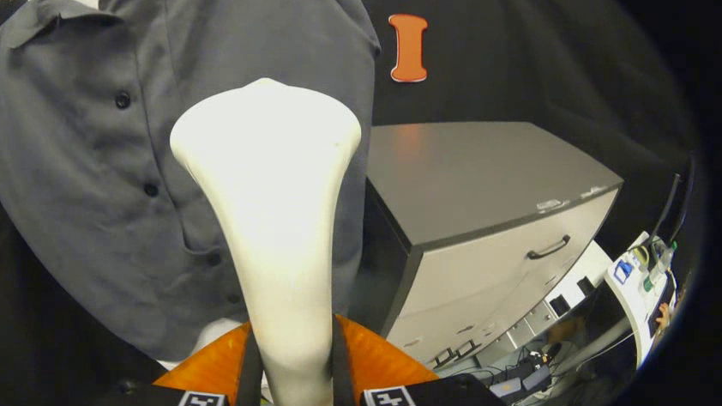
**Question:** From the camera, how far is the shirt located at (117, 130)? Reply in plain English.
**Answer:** The z-distance from the camera to the shirt located at (117, 130) is 174 mm.

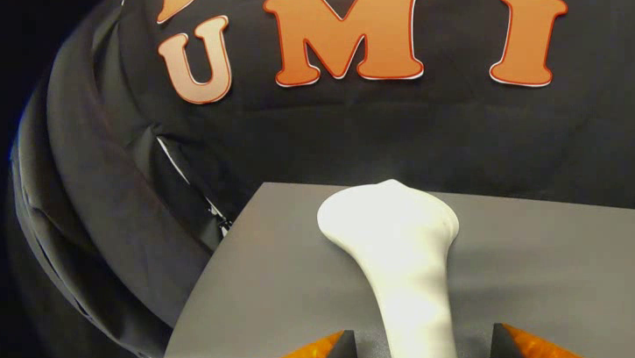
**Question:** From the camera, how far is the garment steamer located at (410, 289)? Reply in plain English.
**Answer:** The z-distance from the camera to the garment steamer located at (410, 289) is 158 mm.

